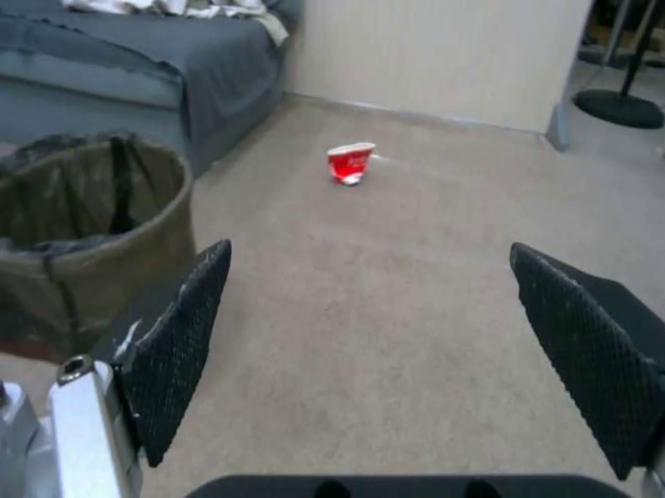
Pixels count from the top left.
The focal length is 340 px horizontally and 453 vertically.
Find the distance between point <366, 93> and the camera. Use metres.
Depth: 1.497 m.
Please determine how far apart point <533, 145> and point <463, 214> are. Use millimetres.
Just about 627 mm.
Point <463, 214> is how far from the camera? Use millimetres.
949 mm, roughly.
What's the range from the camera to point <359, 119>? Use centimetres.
Its depth is about 138.5 cm.
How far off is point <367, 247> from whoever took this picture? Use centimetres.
82.0 cm from the camera.
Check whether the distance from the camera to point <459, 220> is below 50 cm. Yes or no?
no
